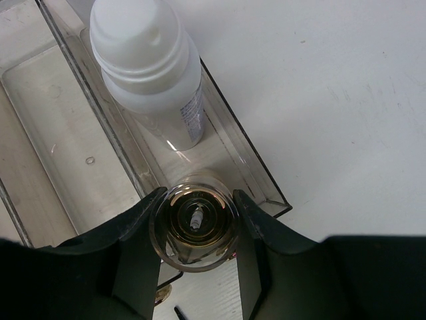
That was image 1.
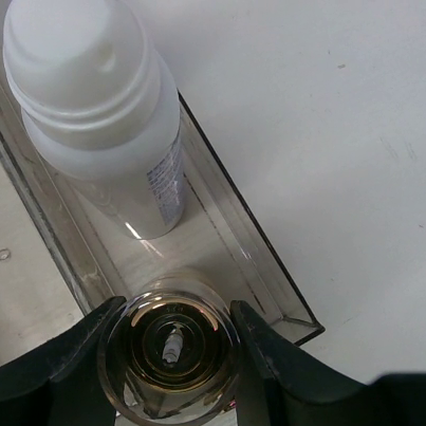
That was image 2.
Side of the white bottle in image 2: left.
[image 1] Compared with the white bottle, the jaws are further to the right in the image.
